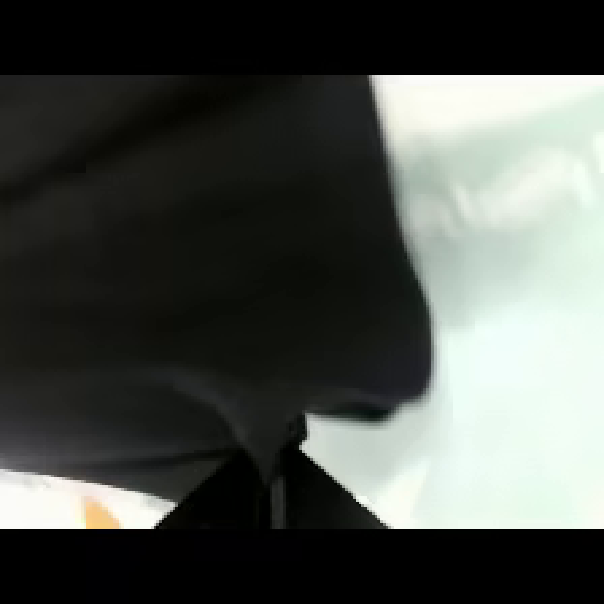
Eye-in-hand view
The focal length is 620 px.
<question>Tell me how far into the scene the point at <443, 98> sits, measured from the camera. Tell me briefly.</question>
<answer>Maybe 16.8 centimetres.</answer>
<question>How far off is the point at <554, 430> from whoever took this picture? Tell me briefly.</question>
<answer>Depth: 18.5 centimetres.</answer>
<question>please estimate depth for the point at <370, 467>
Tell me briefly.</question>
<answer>The point at <370, 467> sits about 23.5 centimetres away.</answer>
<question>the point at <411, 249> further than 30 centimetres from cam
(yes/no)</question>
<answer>no</answer>
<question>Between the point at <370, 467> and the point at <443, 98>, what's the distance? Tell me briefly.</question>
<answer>Approximately 13.3 centimetres.</answer>
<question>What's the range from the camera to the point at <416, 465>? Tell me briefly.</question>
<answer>22.1 centimetres or so.</answer>
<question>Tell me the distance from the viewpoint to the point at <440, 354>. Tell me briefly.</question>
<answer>The camera is 19.9 centimetres from the point at <440, 354>.</answer>
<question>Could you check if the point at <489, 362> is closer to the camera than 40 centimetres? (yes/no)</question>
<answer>yes</answer>
